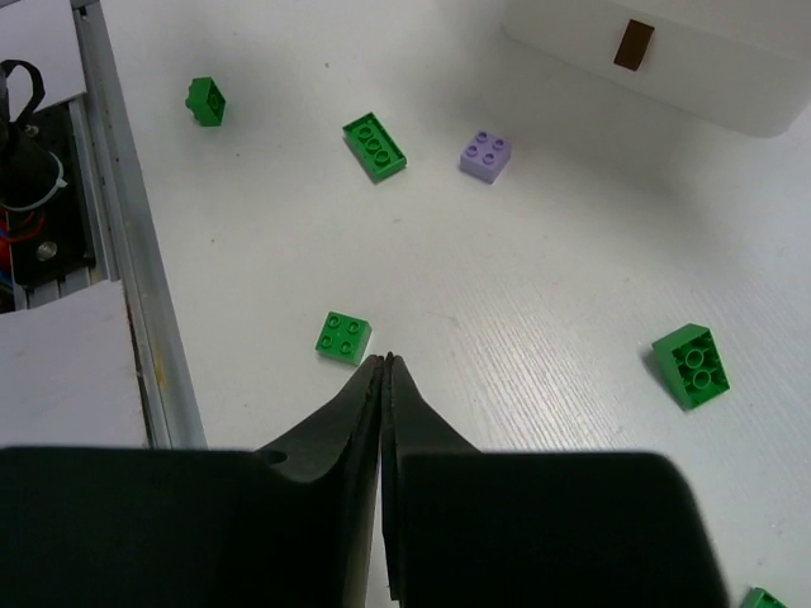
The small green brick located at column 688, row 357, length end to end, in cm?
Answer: ~5.1cm.
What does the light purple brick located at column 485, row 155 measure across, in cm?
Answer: ~3.5cm.
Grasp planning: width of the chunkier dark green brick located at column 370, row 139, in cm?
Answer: ~3.5cm.
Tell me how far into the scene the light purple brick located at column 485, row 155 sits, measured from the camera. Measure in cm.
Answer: ~40.6cm.
